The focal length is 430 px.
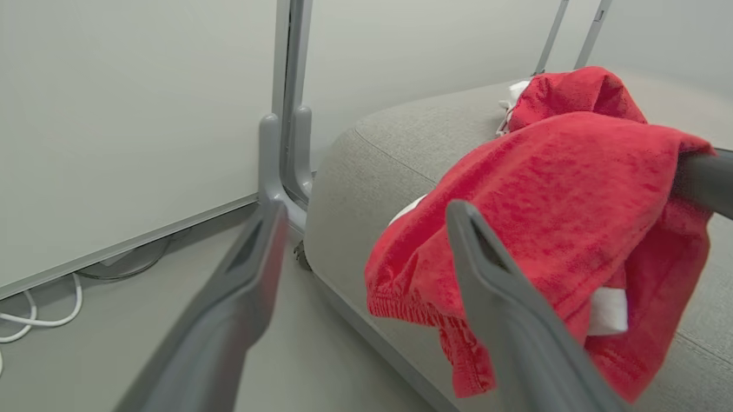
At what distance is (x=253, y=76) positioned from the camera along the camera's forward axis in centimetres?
69.1

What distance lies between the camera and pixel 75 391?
0.553 meters

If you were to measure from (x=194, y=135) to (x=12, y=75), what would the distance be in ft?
0.799

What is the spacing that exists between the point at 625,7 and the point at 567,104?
1180mm

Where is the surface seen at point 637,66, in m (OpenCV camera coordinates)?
(0.863, -0.443, 1.283)

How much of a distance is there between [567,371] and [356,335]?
2.165 ft

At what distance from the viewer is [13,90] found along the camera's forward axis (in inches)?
18.38

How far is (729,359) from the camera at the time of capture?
0.301 meters

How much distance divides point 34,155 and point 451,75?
92.4cm

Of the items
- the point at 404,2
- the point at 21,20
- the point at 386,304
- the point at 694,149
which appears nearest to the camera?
the point at 694,149

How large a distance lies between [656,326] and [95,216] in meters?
0.678

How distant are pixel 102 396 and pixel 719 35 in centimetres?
157.6

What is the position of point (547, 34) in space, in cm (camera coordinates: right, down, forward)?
(62.7, -59.4, 141.0)

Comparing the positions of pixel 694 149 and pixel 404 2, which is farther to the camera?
pixel 404 2

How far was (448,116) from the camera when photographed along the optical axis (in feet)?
1.809

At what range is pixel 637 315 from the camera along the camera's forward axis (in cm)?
18.2

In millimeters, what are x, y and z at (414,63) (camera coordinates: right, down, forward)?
(114, -338, 985)

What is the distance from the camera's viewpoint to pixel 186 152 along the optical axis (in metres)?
0.671

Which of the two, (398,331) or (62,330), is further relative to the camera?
(62,330)

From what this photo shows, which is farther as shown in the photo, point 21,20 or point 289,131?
point 289,131

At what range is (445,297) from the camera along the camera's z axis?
195 millimetres

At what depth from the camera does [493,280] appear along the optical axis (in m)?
0.072

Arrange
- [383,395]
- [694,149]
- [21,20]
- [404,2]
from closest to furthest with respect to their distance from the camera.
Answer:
[694,149], [21,20], [383,395], [404,2]
